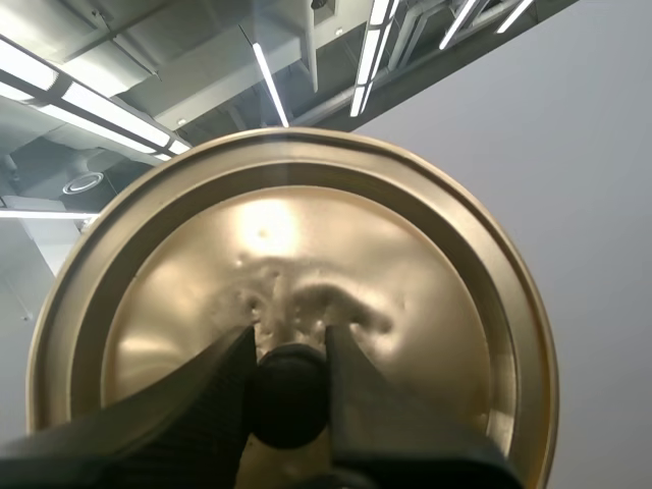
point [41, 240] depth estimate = 274.3 cm
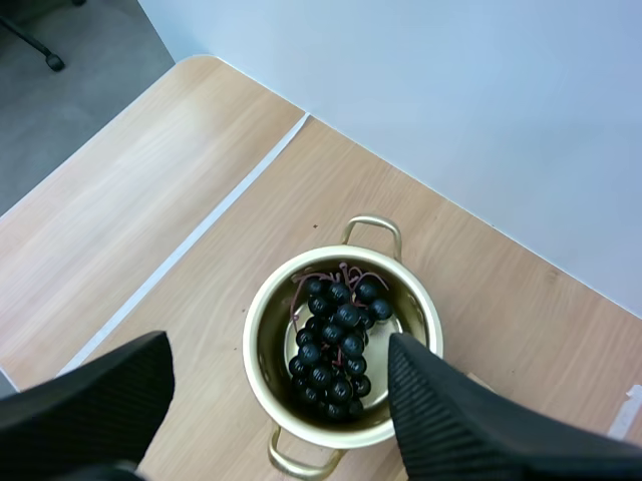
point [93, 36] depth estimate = 164.9 cm
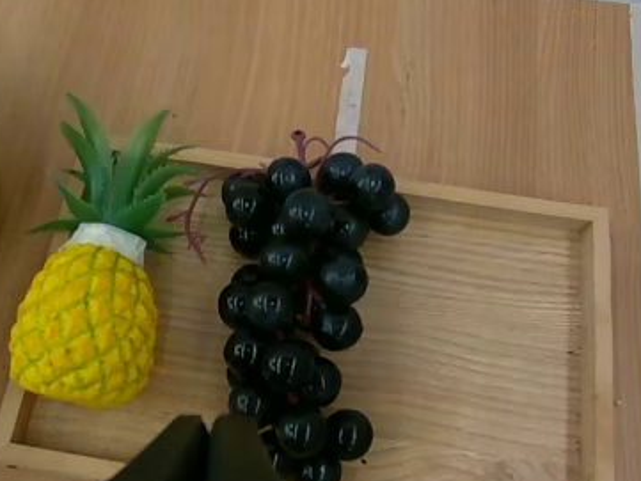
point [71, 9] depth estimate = 39.8 cm
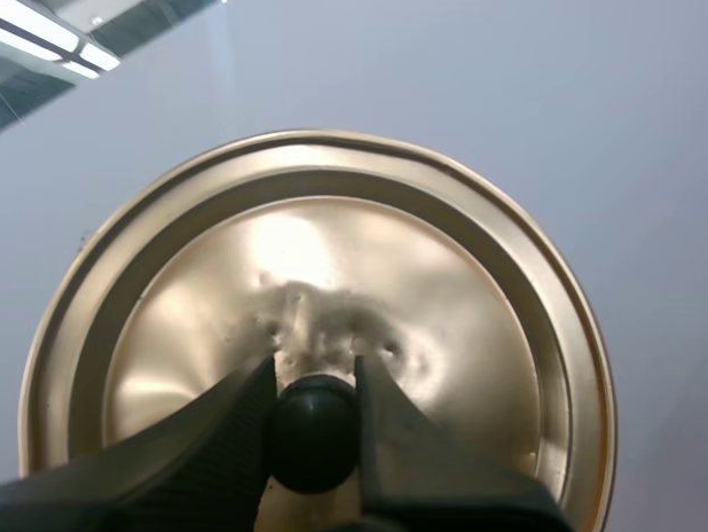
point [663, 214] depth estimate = 36.0 cm
